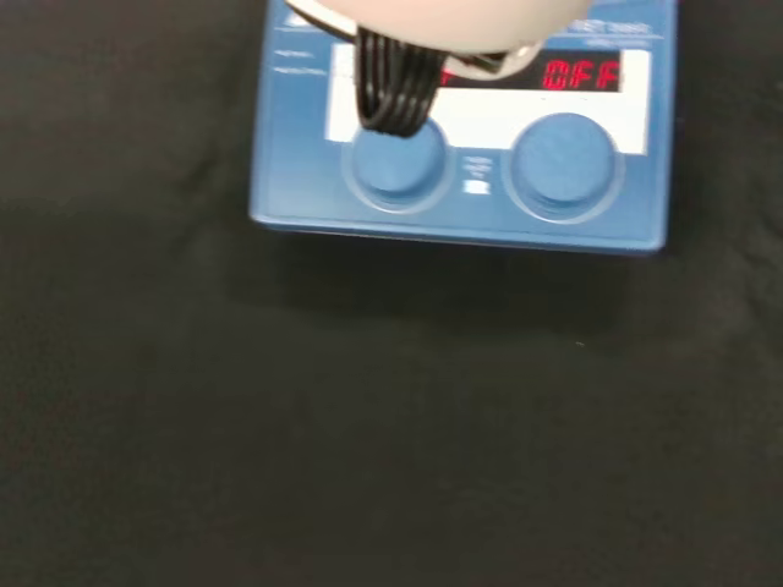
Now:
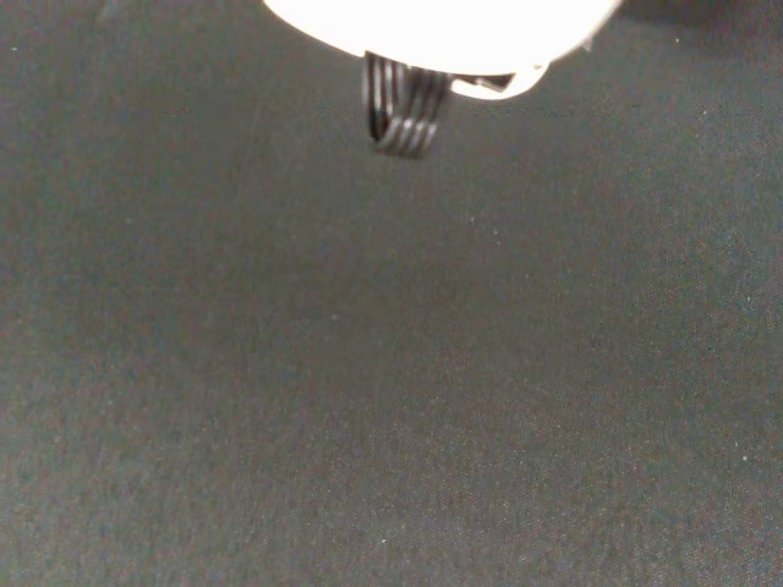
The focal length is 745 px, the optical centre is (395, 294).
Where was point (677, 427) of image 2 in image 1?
out of view
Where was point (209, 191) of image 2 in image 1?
[236, 476]
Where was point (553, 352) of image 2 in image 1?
out of view
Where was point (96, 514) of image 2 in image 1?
out of view
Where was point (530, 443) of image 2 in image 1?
out of view
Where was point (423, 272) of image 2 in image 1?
[406, 531]
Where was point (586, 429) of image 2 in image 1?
out of view
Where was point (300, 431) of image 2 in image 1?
out of view
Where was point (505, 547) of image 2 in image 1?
out of view
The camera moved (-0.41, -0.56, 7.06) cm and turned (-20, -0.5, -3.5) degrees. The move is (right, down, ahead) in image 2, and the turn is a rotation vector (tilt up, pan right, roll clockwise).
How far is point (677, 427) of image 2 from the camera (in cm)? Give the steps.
Same point in image 1: out of view, so can't triangulate
Depth ≈ 20.1 cm
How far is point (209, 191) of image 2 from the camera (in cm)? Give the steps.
Same point in image 1: (236, 476)
Lens distortion: small
Without the rotation = (236, 476) rotated by (20, 0.5, 3.5) degrees = (243, 203)
Shift in x = 243 - 209 = 34 px
Pixels from centre = 243 - 395 = -152 px
Depth = (focal length * move right - pixels from centre * move ahead) / shift = (745 * (-0.41) - (-152) * 7.06) / 34 = (-305.45 - (-1073.12)) / 34 = 767.67 / 34 = 22.6 cm
